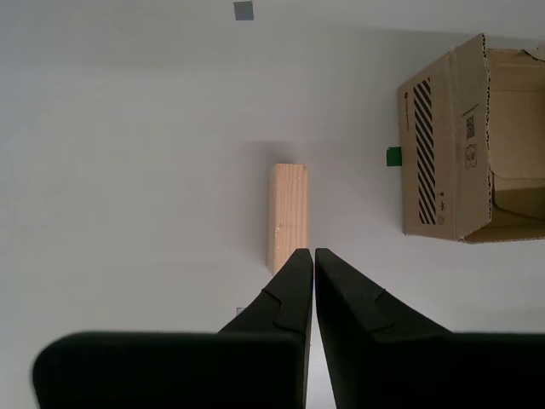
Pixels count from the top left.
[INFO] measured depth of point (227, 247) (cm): 41.2
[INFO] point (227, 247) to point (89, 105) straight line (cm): 23.3
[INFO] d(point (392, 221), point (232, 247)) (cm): 21.2
